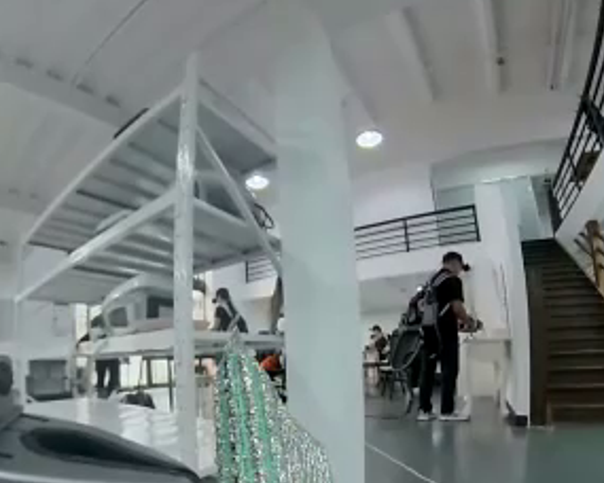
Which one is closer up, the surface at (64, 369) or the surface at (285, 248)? the surface at (285, 248)
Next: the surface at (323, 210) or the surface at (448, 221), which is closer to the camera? the surface at (323, 210)
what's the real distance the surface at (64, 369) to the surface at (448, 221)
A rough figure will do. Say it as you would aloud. seven hundred sixty-three centimetres
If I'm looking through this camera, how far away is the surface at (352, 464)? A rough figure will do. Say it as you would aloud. one hundred one centimetres
